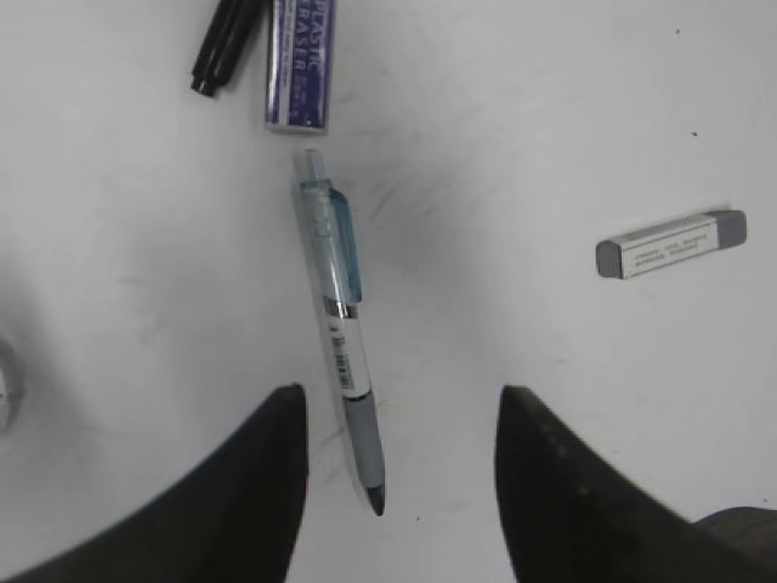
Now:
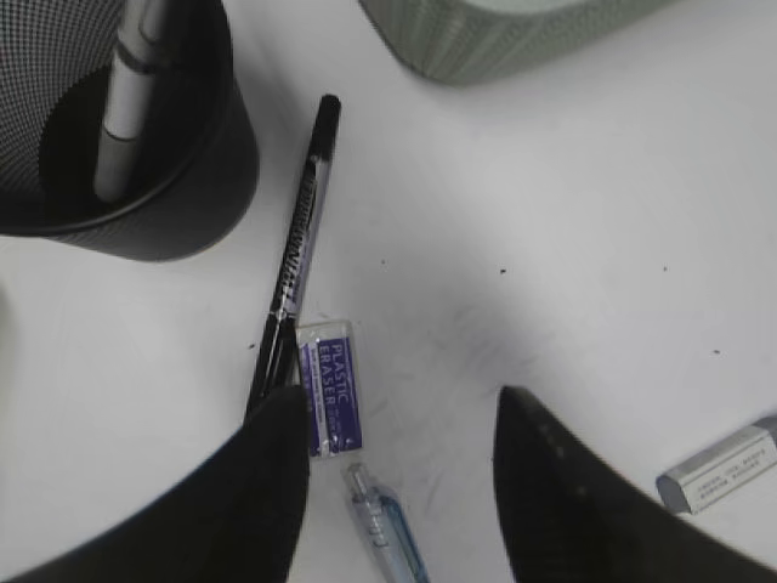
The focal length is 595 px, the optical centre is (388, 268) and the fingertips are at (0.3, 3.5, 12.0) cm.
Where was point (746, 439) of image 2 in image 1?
[691, 223]
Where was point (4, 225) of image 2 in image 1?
out of view
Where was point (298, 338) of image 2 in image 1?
out of view
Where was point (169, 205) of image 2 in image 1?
out of view
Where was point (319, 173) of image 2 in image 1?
out of view
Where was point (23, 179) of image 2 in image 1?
out of view
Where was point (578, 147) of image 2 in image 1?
out of view
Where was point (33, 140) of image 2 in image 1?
out of view
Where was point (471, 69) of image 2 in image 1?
out of view
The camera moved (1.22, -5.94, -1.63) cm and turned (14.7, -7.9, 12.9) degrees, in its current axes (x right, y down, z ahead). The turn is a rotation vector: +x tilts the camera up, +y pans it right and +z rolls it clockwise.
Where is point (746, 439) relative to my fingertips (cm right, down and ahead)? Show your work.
Match in image 1: (691, 223)
Lens distortion: small
With the camera's turn undone = (691, 223) rotated by (-14.7, 7.9, -12.9) degrees = (800, 296)
Shift in y = 296 - 439 = -143 px
Pixels from centre = 296 - 268 = 28 px
Depth = (focal length * move down - pixels from centre * move ahead) / shift = (595 * (-5.94) - 28 * (-1.63)) / (-143) = (-3534.3 - (-45.64)) / (-143) = -3488.66 / (-143) = 24.4 cm
Right of the camera: about 14.5 cm
Down from the camera: about 6.9 cm
From the fingertips = (right, down, depth) - fingertips = (14.5, 6.9, 24.4) - (0.3, 3.5, 12.0) = (14.2, 3.4, 12.4) cm
Between the fingers? no
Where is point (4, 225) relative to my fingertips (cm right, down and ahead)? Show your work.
Match in image 1: out of view, so can't triangulate
Estimated depth: about 13.4 cm
Right of the camera = (x - centre x) * depth / focal length = (4 - 388) * 13.4 / 595 = -8.6 cm
Down from the camera = (y - centre y) * depth / focal length = (225 - 268) * 13.4 / 595 = -1.0 cm
From the fingertips = (right, down, depth) - fingertips = (-8.6, -1.0, 13.4) - (0.3, 3.5, 12.0) = (-8.9, -4.5, 1.4) cm
Between the fingers? no
